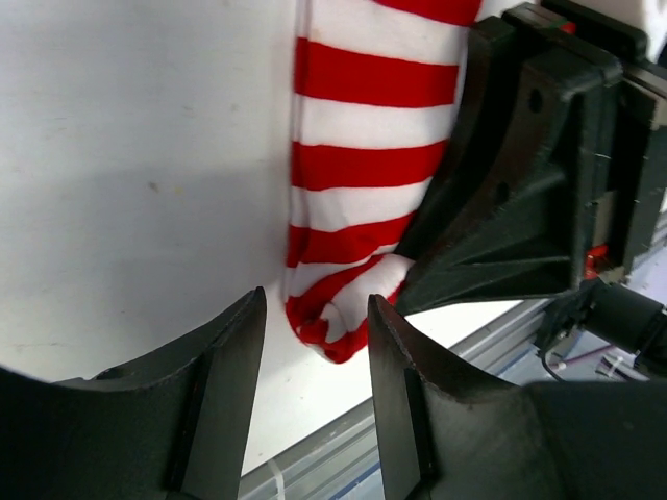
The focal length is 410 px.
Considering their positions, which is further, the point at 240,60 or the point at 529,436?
the point at 240,60

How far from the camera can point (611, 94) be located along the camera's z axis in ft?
0.38

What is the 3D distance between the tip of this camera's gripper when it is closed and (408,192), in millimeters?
62

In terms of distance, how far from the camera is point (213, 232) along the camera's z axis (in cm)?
14.0

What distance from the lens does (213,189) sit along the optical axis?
0.13 metres

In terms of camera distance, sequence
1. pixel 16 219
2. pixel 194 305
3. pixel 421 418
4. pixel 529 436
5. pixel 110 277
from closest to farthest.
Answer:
pixel 529 436
pixel 421 418
pixel 16 219
pixel 110 277
pixel 194 305

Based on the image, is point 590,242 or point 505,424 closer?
point 505,424

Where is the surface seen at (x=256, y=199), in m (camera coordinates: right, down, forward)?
(-0.027, -0.019, 0.145)

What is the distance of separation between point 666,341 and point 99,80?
49.4 centimetres

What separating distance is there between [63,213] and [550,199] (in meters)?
0.16

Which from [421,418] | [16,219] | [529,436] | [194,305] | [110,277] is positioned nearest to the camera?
[529,436]

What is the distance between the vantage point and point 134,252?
12.6cm

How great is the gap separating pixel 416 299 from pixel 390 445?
10.0 centimetres

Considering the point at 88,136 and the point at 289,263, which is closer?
the point at 88,136

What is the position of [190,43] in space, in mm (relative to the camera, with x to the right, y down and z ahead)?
(-39, -57, 111)

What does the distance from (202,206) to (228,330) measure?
0.05 metres

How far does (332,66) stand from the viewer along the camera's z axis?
138mm

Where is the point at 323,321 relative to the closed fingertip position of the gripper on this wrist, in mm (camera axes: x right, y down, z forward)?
(2, 11, 19)

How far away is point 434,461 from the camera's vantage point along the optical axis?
61 mm

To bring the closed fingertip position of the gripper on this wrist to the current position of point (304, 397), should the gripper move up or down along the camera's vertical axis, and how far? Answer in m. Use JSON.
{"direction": "down", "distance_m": 0.060}

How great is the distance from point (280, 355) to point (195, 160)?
0.10 meters

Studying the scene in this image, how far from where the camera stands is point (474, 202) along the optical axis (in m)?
0.15

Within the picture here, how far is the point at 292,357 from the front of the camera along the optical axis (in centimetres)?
19.7

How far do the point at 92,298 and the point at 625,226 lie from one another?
18.5 cm

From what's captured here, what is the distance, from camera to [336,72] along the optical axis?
0.14 meters

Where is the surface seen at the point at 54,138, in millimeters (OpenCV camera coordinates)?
(-69, -29, 101)

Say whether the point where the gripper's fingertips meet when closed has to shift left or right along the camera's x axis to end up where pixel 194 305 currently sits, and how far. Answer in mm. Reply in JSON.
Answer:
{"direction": "left", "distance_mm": 44}
